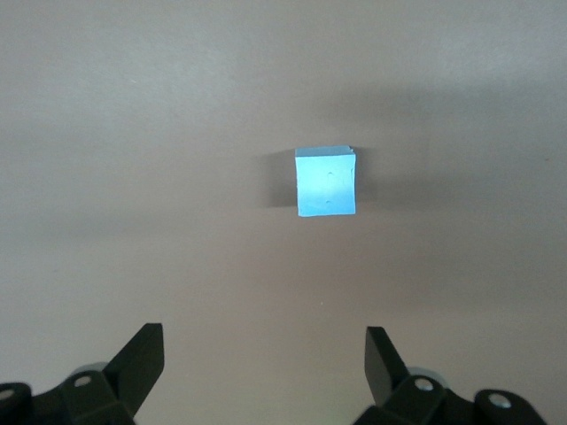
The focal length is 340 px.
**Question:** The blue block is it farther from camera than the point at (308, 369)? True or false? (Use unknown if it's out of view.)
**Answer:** false

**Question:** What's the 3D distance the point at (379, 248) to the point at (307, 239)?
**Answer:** approx. 91mm

